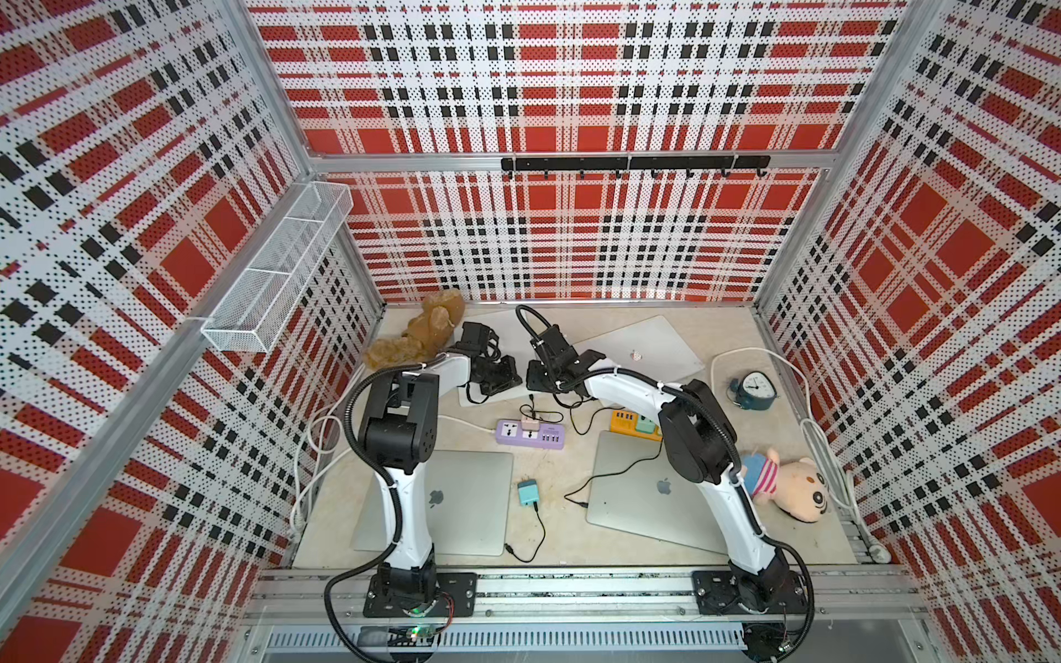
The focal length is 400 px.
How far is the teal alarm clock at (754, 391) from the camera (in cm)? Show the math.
Edge pixels: (736, 401), (771, 381)
Actual size ≈ 9.9 cm
Size in the image = √((771 - 736)² + (401 - 381)²) = 40 px
Depth = focal length × actual size / size in the image = 400 × 9.9 / 40 = 99.0 cm
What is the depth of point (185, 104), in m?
0.629
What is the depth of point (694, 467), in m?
0.570
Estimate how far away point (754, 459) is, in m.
0.847
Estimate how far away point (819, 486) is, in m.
0.801
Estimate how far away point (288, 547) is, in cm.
84.6
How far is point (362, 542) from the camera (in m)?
0.812
